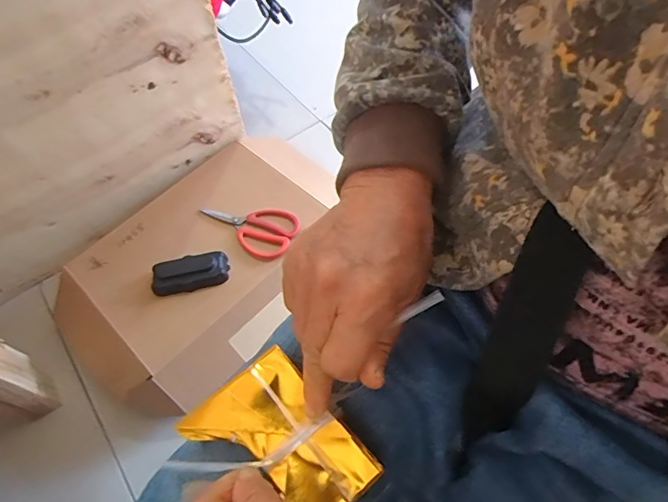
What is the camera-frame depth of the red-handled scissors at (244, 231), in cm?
70.7
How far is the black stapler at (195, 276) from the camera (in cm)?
65.9
